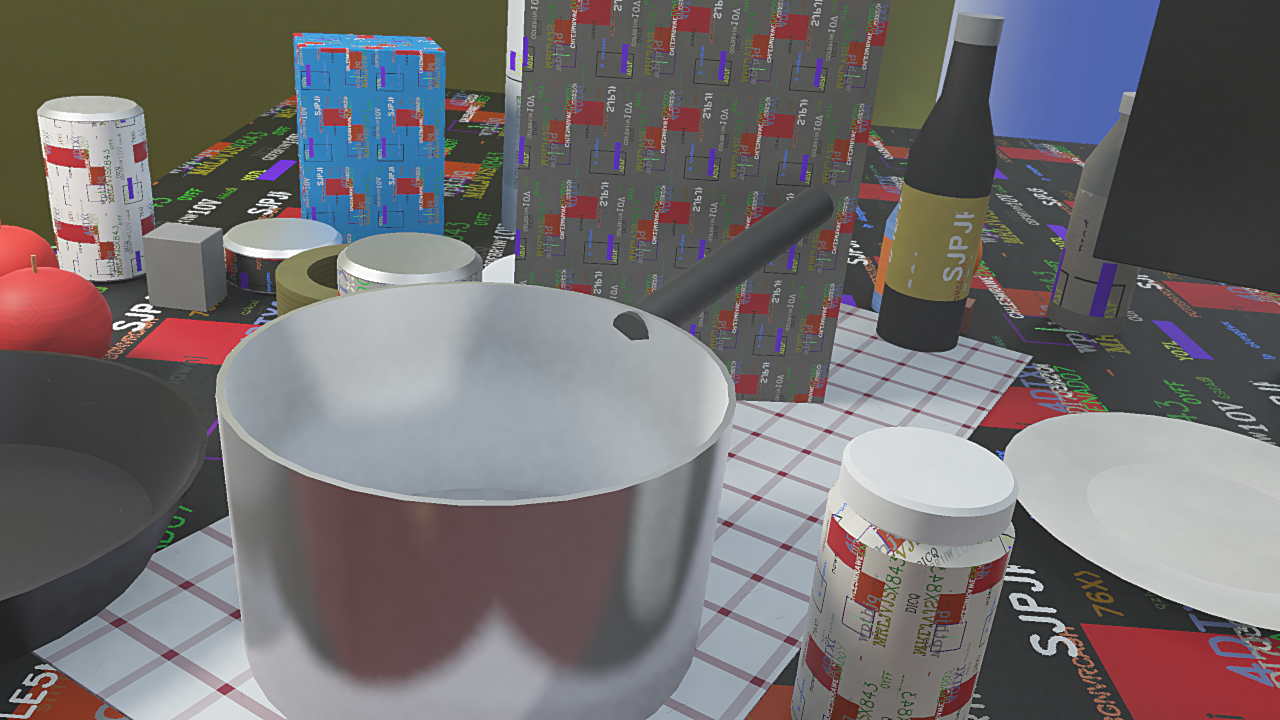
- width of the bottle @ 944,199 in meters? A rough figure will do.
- around 0.06 meters
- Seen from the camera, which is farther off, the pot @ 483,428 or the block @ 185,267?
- the block
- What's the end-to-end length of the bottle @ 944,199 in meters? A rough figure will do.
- around 0.23 meters
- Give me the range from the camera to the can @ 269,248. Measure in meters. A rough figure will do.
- around 0.78 meters
